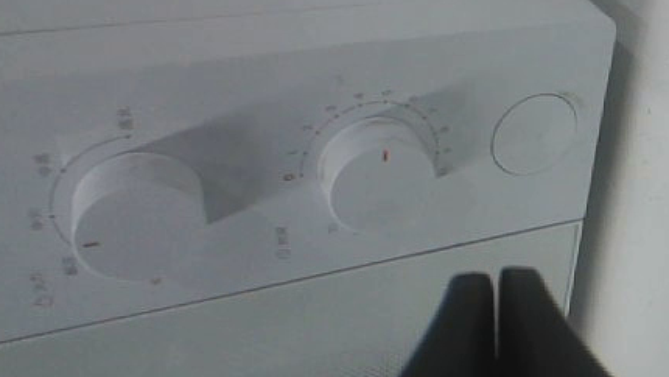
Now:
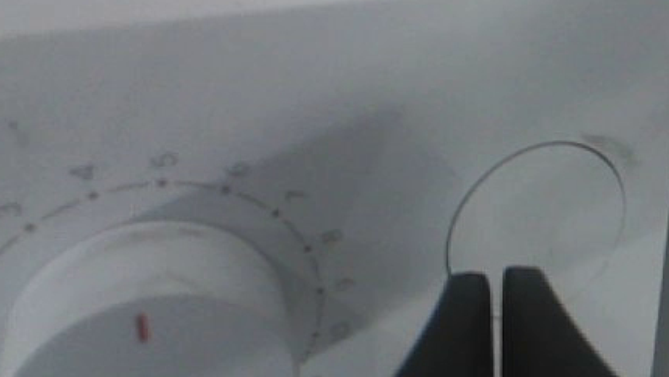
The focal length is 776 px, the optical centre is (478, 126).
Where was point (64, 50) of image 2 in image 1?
[359, 49]
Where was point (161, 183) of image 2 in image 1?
[385, 101]
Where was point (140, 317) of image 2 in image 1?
[385, 151]
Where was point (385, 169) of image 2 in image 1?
[470, 101]
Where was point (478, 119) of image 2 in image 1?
[512, 82]
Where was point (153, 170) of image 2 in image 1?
[382, 96]
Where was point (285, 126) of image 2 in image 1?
[433, 81]
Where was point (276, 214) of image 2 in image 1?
[424, 118]
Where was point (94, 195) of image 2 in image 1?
[360, 105]
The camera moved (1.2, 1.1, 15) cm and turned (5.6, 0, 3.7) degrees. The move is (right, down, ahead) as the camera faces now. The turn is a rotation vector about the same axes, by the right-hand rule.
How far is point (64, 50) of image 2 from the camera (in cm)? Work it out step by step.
Match in image 1: (359, 49)
Lens distortion: small
Without the rotation = (359, 49) rotated by (-5.6, 0, -3.7) degrees = (357, 133)
Shift in x = 357 − 64 = 293 px
Pixels from centre = 357 − 478 = -121 px
Depth = (focal length × move right − pixels from centre × move ahead) ÷ shift = (776 × 1.2 − (-121) × 15) ÷ 293 = (931.2 − (-1815)) ÷ 293 = 2746.2 ÷ 293 = 9.4 cm
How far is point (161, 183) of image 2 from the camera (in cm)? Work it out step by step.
Match in image 1: (385, 101)
Lens distortion: small
Without the rotation = (385, 101) rotated by (-5.6, 0, -3.7) degrees = (386, 183)
Shift in x = 386 − 161 = 225 px
Pixels from centre = 386 − 478 = -92 px
Depth = (focal length × move right − pixels from centre × move ahead) ÷ shift = (776 × 1.2 − (-92) × 15) ÷ 225 = (931.2 − (-1380)) ÷ 225 = 2311.2 ÷ 225 = 10.3 cm
